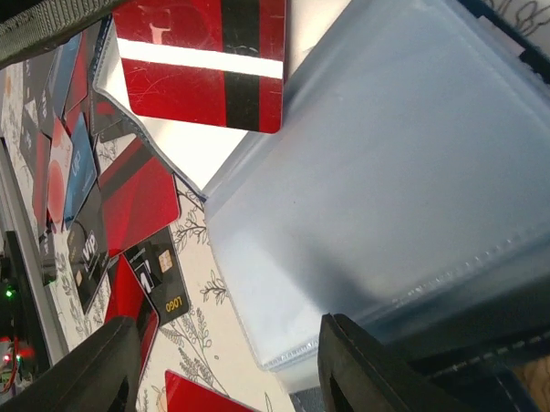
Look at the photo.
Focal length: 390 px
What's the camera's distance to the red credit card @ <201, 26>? 0.11 m
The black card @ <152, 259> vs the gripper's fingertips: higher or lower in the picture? Higher
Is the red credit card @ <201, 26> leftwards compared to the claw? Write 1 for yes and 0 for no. 1
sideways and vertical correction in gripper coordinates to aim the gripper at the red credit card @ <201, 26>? Left 0.01 m, up 0.07 m
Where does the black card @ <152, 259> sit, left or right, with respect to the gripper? Left
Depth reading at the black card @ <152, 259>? 0.20 m
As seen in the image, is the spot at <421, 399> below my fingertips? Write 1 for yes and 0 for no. 1
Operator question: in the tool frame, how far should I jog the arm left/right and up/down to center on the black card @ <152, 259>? Left 0.04 m, down 0.04 m
